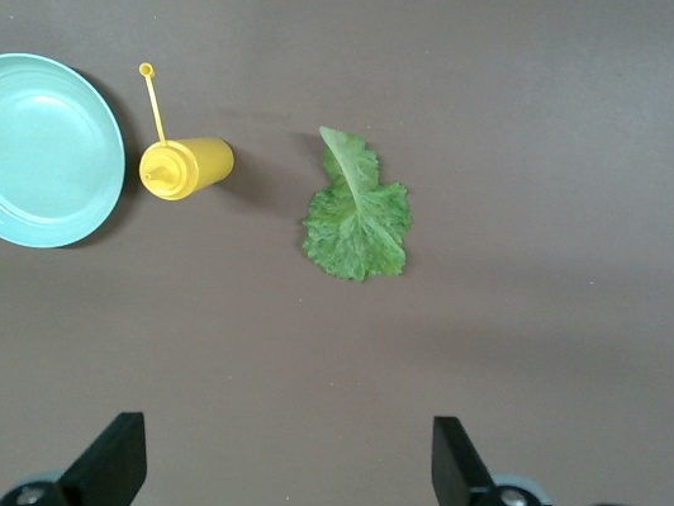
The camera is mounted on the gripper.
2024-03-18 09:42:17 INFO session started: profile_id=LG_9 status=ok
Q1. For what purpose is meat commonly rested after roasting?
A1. Meat is rested so that its juices are better retained when it is carved.

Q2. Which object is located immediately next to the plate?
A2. The yellow squeeze bottle

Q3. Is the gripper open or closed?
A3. The gripper is open.

Q4. The spot at (540,407) or the spot at (331,46), which one's closer?
A4. The spot at (331,46) is closer to the camera.

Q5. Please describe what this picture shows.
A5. The picture shows a grey-brown surface holding a light turquoise plate, a yellow squeeze bottle and a green leaf, with two dark gripper fingers at the lower edge.

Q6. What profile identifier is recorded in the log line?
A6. The recorded profile identifier is LG_9.

